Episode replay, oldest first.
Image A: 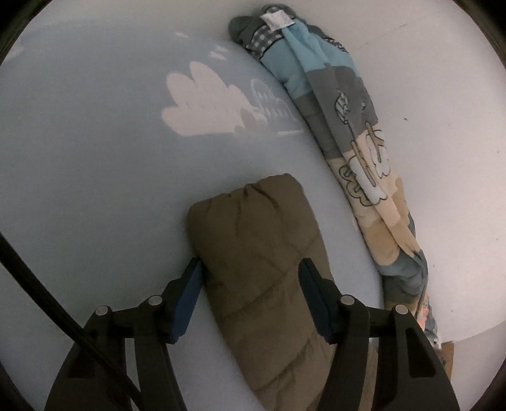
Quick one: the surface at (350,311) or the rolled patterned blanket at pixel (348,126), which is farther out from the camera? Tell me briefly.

The rolled patterned blanket at pixel (348,126), by depth.

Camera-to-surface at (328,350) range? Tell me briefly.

14.3 centimeters or so.

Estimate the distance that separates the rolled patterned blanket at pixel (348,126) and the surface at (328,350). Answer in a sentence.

I'd say 32.3 centimeters.

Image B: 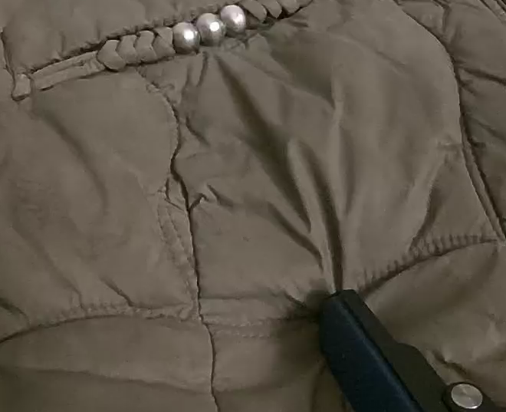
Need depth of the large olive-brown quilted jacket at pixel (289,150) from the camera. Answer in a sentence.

I'd estimate 13.0 centimeters.

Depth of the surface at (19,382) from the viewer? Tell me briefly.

Depth: 9.4 centimeters.

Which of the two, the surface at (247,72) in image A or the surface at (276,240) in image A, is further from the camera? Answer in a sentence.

That's the surface at (247,72) in image A.

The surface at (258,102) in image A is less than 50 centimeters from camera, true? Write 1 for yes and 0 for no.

1

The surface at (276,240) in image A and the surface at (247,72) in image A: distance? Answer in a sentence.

The distance is about 26.7 centimeters.

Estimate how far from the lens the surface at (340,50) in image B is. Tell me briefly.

Estimated at 15.4 centimeters.

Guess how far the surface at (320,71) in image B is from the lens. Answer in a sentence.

Its depth is about 14.9 centimeters.

